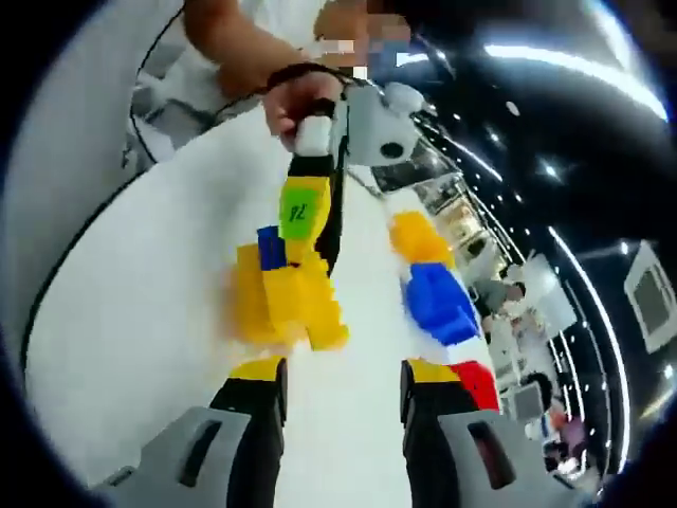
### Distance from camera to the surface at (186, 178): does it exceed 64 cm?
no

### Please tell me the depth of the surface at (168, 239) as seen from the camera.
approx. 17.0 cm

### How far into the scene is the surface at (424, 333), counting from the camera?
approx. 32.9 cm

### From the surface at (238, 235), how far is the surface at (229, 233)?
approx. 1.2 cm

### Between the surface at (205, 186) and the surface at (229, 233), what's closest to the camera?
the surface at (229, 233)

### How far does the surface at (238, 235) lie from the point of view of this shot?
approx. 24.2 cm

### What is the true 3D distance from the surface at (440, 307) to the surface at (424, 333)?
approx. 5.2 cm

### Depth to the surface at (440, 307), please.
approx. 34.1 cm

